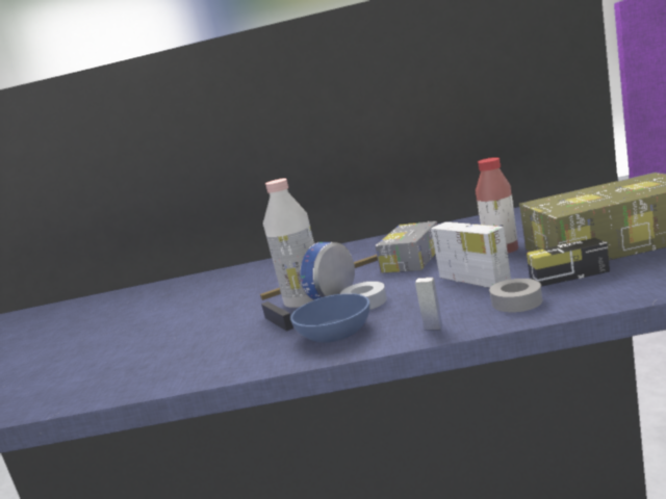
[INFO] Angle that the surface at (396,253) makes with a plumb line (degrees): 0°
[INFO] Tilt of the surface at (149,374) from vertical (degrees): 90°
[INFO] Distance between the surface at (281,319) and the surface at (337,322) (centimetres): 12 centimetres
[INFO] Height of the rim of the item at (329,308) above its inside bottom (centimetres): 3 centimetres
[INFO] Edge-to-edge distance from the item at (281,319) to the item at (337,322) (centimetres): 2 centimetres
